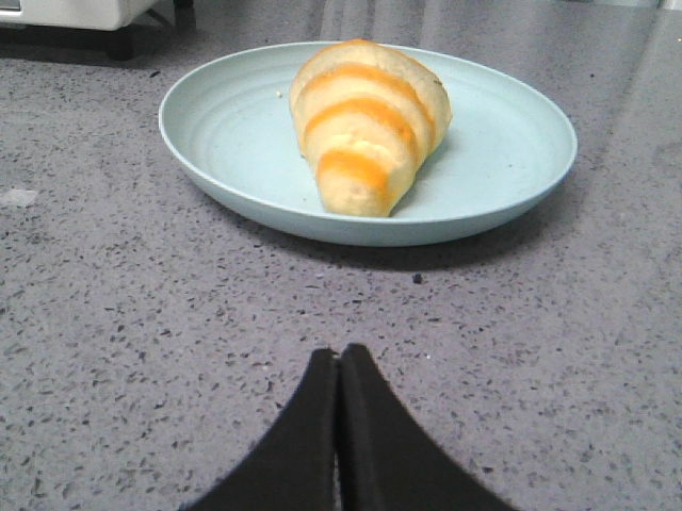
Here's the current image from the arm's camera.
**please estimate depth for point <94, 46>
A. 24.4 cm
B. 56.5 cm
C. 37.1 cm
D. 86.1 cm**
C

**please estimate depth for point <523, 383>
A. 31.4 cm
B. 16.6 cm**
B

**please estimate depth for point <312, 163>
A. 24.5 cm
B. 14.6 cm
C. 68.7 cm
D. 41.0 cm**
A

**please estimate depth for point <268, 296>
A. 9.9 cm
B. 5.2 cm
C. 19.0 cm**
C

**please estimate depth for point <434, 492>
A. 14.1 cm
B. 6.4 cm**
B

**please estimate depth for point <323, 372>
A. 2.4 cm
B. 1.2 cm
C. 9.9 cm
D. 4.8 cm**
C

